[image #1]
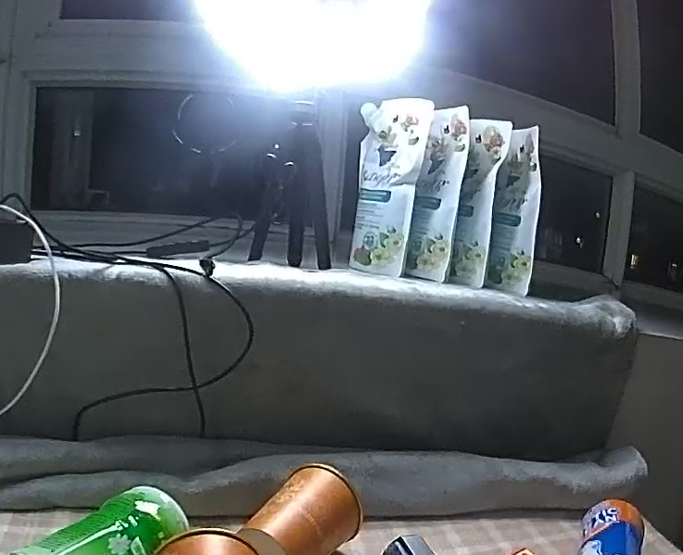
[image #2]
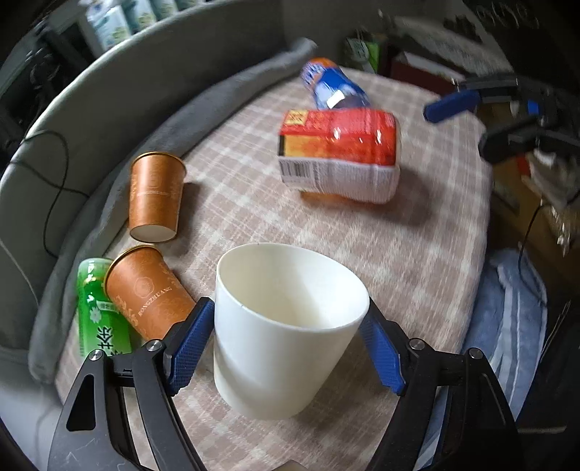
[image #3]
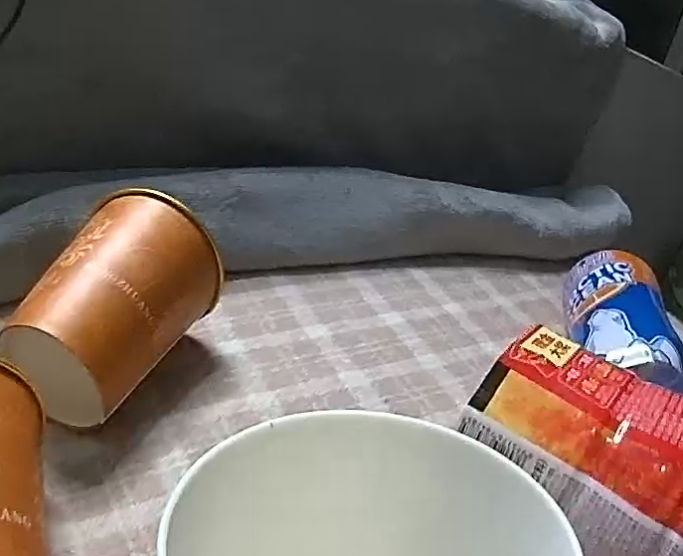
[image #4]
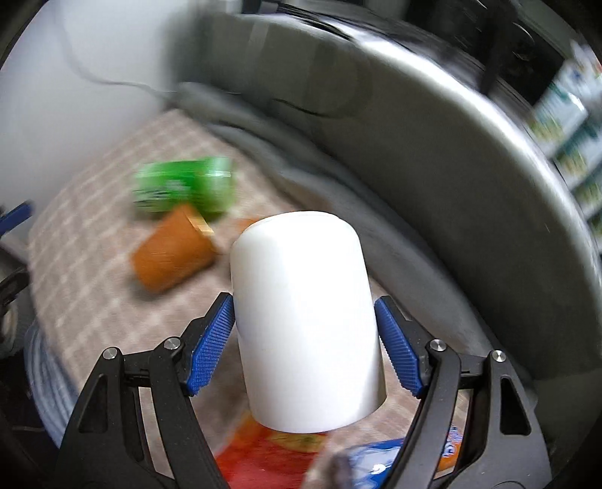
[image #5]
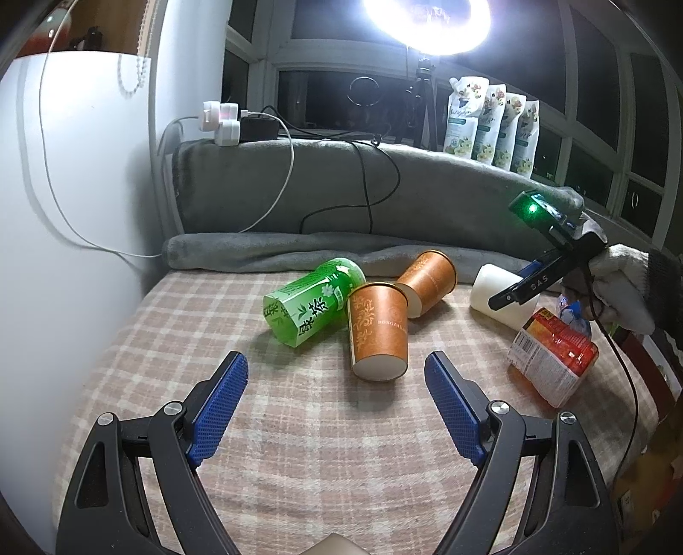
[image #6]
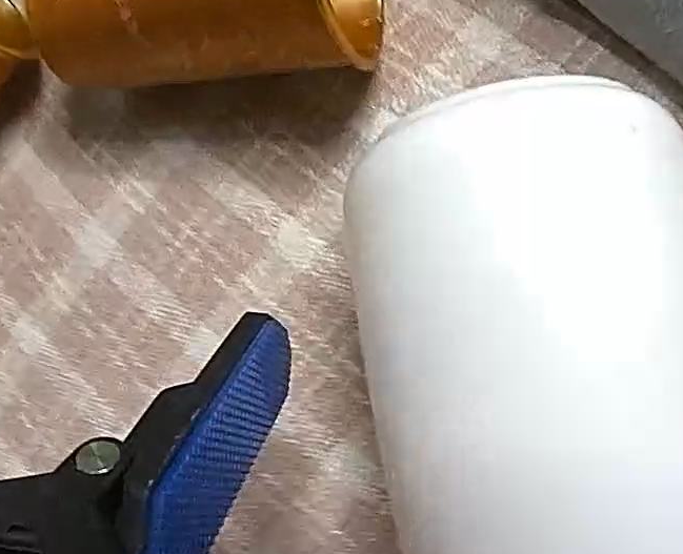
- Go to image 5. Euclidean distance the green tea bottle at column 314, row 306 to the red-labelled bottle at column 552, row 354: 0.262 m
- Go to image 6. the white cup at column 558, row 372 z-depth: 0.089 m
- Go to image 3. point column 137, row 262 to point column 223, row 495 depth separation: 0.115 m
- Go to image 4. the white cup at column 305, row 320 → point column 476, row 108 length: 0.200 m
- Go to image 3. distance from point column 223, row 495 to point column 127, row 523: 0.103 m
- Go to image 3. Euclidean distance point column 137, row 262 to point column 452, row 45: 0.279 m
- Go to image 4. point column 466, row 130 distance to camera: 0.136 m
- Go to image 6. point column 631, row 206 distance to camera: 0.091 m
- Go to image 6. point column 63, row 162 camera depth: 0.193 m
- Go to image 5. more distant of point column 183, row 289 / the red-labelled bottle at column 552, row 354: point column 183, row 289
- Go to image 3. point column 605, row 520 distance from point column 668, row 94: 0.531 m
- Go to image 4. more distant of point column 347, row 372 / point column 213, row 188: point column 213, row 188
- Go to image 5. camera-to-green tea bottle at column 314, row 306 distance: 0.270 m
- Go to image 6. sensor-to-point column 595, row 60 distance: 0.162 m
